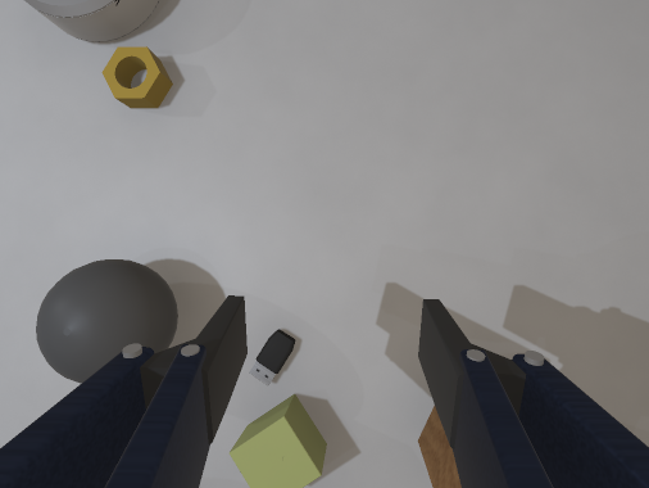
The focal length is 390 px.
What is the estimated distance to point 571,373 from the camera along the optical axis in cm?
22.7

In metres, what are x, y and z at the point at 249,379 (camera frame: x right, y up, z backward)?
(-0.046, -0.083, -0.243)

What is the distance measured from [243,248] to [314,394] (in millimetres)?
99

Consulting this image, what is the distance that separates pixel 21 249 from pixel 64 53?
13.3 centimetres

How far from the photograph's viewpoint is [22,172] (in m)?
0.261

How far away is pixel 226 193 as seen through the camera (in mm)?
249

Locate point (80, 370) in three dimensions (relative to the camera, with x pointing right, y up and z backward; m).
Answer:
(-0.116, -0.060, -0.189)

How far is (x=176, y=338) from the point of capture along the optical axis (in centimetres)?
24.8

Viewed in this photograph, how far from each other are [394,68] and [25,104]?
24.5cm

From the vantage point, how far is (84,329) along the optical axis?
0.184 m

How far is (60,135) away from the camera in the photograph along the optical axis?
26.0 centimetres

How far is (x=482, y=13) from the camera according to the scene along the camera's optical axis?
23.9 cm

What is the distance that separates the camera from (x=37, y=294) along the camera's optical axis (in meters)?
0.257

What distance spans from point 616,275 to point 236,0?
29.0 cm

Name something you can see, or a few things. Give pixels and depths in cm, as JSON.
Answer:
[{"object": "nut", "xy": [126, 72], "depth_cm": 25.0}, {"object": "ball", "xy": [104, 316], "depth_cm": 18.7}, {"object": "plug", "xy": [272, 356], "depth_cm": 23.3}, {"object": "block", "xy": [280, 452], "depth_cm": 20.5}]
